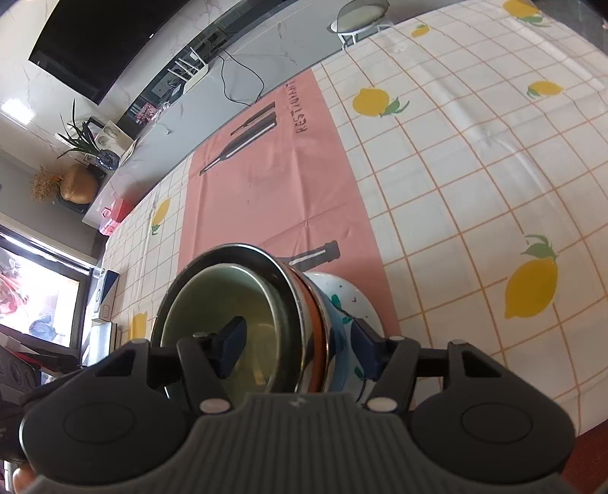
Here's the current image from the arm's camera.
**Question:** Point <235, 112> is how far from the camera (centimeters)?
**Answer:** 140.8 centimeters

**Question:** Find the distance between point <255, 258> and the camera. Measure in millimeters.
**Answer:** 150 millimeters

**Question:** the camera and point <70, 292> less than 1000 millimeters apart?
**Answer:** No

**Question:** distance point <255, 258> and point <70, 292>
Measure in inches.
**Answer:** 113.1 inches

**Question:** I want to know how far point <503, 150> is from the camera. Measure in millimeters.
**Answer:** 192 millimeters

